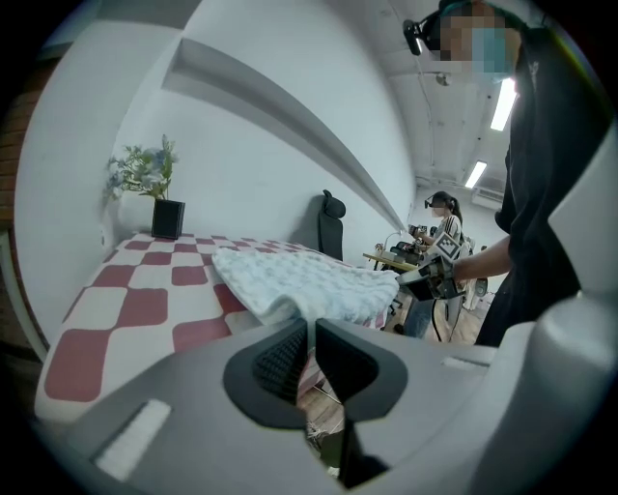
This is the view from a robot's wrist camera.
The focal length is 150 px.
Which is more close to camera, point <330, 255> or point <392, 211>?

Point <330, 255>

camera to point <358, 245> distance pls

1.82 meters

Estimate how far from the lens point <287, 177> is.

0.81 meters

What distance separates point <404, 162> from the camera?

2.13 meters

Is it more than 3 meters from the camera to point <400, 151>?

No

